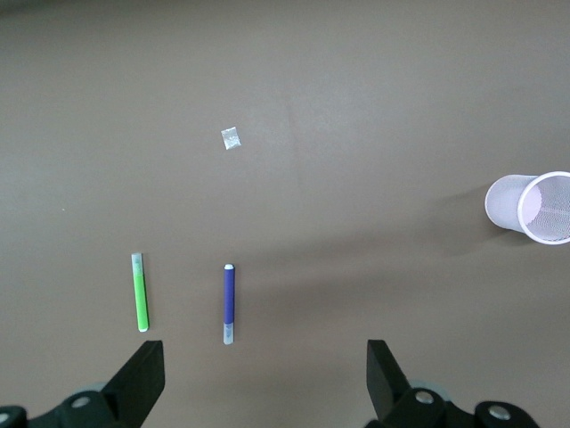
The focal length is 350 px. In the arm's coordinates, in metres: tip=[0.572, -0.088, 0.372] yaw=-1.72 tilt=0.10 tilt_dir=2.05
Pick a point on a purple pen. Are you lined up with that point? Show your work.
Purple pen: pixel (228, 269)
Spot straight below the gripper: (301, 221)
Error right in the picture: about -0.115 m
Error up in the picture: about -0.074 m
Picture right, in the arm's axes = (cos(yaw), sin(yaw)) = (cos(-1.72), sin(-1.72)) = (-0.149, -0.989)
Picture up, in the arm's axes = (-sin(yaw), cos(yaw)) = (0.989, -0.149)
Move = error right * picture right + error up * picture up = -0.115 * (-0.149, -0.989) + (-0.074) * (0.989, -0.149) = (-0.056, 0.125) m
Target = tip + move = (0.572, -0.088) + (-0.056, 0.125) = (0.516, 0.037) m
Distance to move = sqrt((-0.056)^2 + 0.125^2) = 0.137 m
Lined up (within 0.02 m)? 0.137 >= 0.02, so no
